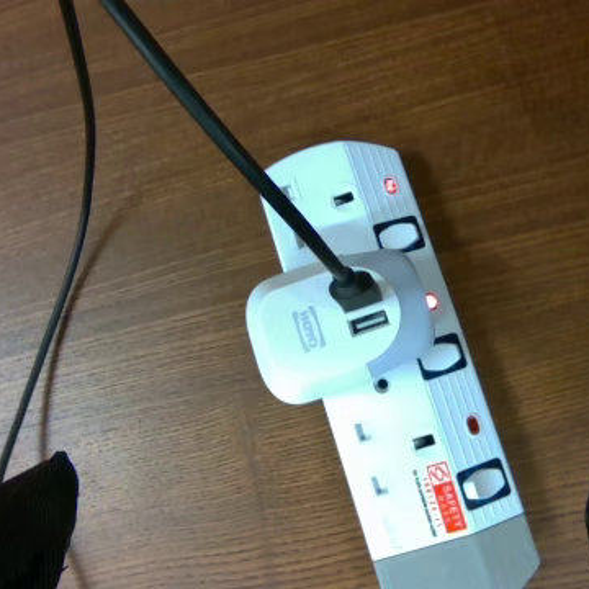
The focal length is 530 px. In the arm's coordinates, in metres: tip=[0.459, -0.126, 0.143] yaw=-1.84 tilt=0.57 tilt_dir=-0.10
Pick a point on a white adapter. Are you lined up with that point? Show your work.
White adapter: at (328, 350)
Spot straight below the gripper: (366, 419)
Error right in the image ≈ -0.012 m
Error up in the image ≈ 0.027 m
Image right, in the arm's axes = (cos(yaw), sin(yaw)) = (cos(-1.84), sin(-1.84)) = (-0.266, -0.964)
Image up, in the arm's axes = (-sin(yaw), cos(yaw)) = (0.964, -0.266)
Move = error right × image right + error up × image up = -0.012 × (-0.266, -0.964) + 0.027 × (0.964, -0.266) = (0.029, 0.004) m
New position = tip + move = (0.459, -0.126) + (0.029, 0.004) = (0.488, -0.122) m
Distance to move = √(0.029² + 0.004²) = 0.029 m
Lined up (within 0.02 m)? 0.029 ≥ 0.02, so no
